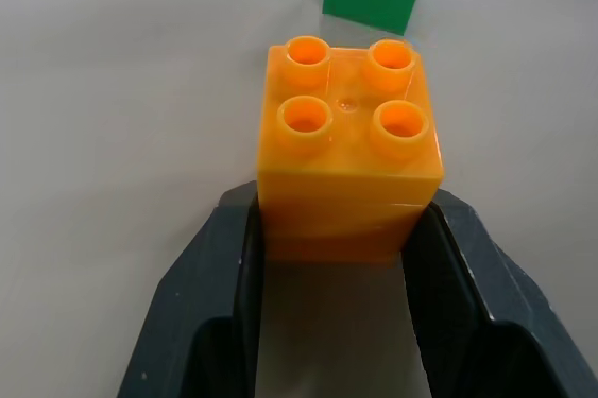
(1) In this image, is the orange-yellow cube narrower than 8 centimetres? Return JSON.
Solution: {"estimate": true}
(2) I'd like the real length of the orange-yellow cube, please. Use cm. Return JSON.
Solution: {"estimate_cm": 4.5}
